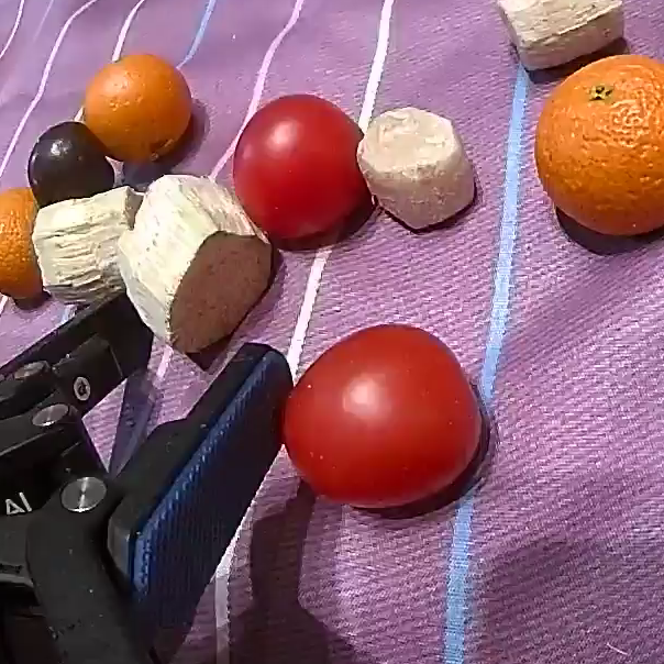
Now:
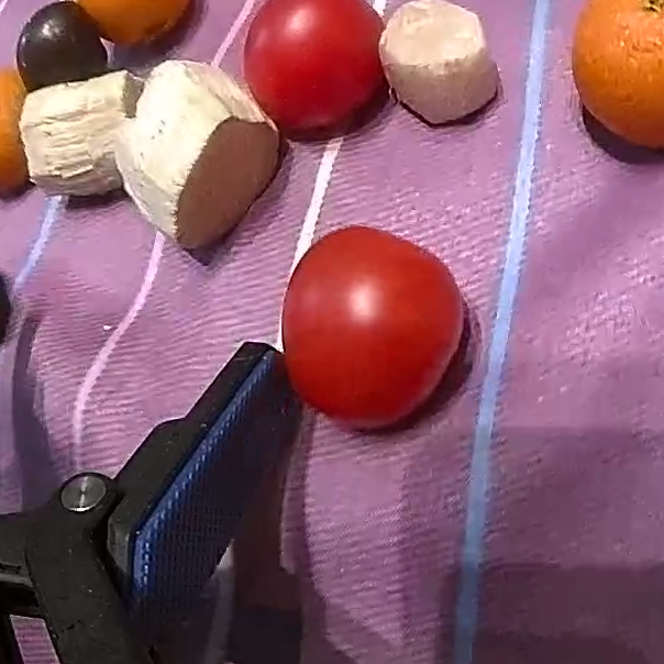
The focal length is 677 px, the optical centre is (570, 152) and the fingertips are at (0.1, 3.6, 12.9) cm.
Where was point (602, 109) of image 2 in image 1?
[566, 202]
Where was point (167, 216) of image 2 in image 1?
[162, 323]
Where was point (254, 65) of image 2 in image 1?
[242, 180]
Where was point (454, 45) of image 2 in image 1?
[428, 151]
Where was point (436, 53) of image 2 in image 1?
[411, 159]
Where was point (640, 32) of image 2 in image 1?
[589, 122]
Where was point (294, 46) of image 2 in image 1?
[278, 160]
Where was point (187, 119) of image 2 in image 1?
[179, 231]
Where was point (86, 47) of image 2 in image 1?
[93, 165]
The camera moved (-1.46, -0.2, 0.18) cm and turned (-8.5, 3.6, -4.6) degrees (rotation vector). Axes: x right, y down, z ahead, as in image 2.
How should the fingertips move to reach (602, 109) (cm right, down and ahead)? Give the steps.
Match in image 1: (566, 202)
Lens distortion: small
Corrected for the turn = (566, 202) rotated by (8.5, -3.6, 4.6) degrees = (523, 99)
Shift in x = 523 - 602 = -79 px
Pixels from centre = 523 - 570 = -47 px
Depth = (focal length * move right - pixels from centre * move ahead) / shift = (677 * (-1.46) - (-47) * 0.18) / (-79) = (-988.42 - (-8.46)) / (-79) = -979.96 / (-79) = 12.4 cm
Right of the camera = (x - centre x) * depth / focal length = (602 - 570) * 12.4 / 677 = 0.6 cm
Down from the camera = (y - centre y) * depth / focal length = (109 - 152) * 12.4 / 677 = -0.8 cm
Offset = (right, down, depth) - fingertips = (0.6, -0.8, 12.4) - (0.1, 3.6, 12.9) = (0.5, -4.4, -0.5) cm
Between the fingers? no
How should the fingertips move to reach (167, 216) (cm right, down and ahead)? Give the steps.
Match in image 1: (162, 323)
Lens distortion: too large to triangulate
Estimated depth ≈ 11.4 cm
Right of the camera ≈ -7.8 cm
Down from the camera ≈ 1.2 cm
Offset = (right, down, depth) - fingertips = (-7.8, 1.2, 11.4) - (0.1, 3.6, 12.9) = (-7.9, -2.4, -1.5) cm
Between the fingers? no
